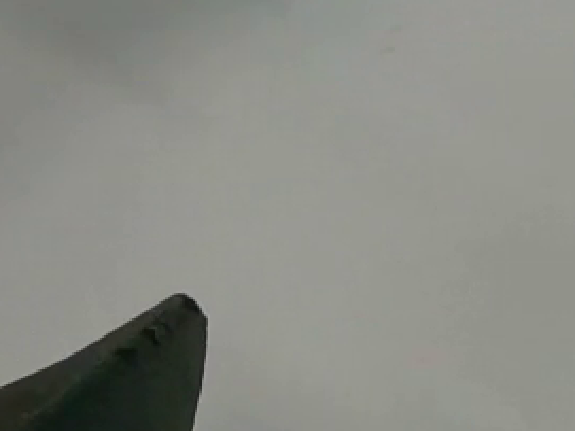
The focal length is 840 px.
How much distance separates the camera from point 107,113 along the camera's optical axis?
1.730ft

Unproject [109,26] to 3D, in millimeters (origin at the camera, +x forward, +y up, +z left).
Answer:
(569, 123, 113)

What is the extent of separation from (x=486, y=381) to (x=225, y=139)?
8.20 inches

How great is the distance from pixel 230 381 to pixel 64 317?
10.4 centimetres

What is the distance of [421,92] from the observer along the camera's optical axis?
457 millimetres

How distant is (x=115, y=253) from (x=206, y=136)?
82 millimetres

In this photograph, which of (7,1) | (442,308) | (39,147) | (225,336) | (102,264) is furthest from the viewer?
(7,1)

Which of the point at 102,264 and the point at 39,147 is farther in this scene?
the point at 39,147

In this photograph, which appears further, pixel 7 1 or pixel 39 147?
pixel 7 1

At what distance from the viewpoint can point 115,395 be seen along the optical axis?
0.115 m

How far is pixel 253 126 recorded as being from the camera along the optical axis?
485mm

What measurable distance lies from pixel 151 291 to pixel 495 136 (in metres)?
0.194

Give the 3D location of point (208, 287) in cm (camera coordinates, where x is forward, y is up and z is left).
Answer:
(43.8, -3.6, 3.8)

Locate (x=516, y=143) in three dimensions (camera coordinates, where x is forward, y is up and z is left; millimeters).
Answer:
(420, 37, -118)

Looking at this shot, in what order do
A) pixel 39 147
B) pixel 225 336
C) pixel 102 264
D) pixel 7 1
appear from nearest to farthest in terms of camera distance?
pixel 225 336
pixel 102 264
pixel 39 147
pixel 7 1

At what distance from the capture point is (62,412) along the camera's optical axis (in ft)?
0.334

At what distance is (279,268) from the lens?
1.408 ft

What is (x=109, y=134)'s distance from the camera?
517 millimetres

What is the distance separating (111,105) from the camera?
0.529 m

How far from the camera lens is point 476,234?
40.1 cm

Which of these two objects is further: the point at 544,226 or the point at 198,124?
the point at 198,124

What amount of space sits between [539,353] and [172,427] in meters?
0.258
